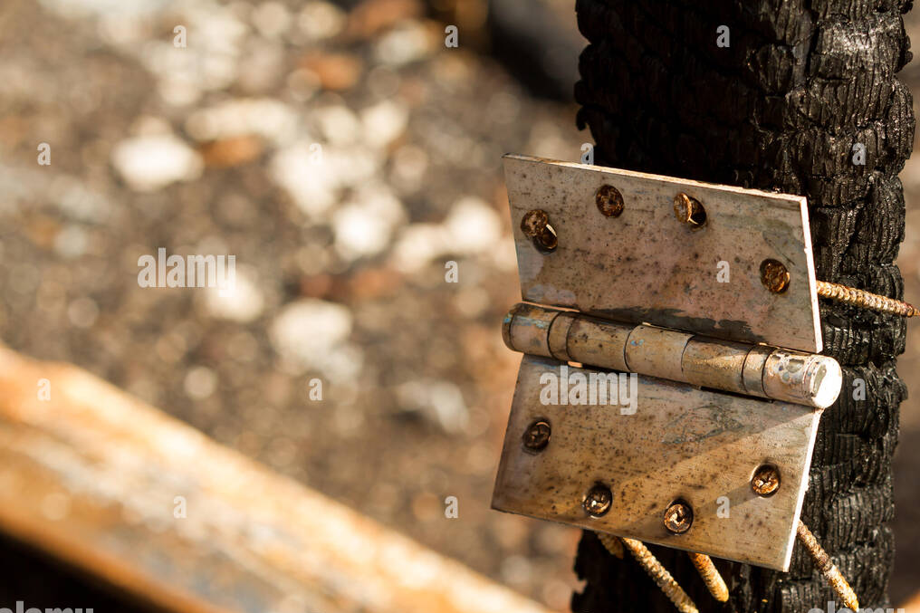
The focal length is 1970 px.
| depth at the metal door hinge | 0.536 m |
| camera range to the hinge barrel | 0.534 m |
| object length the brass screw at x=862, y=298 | 0.045 m |
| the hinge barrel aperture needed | 0.014 m |
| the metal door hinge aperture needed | 0.109 m |
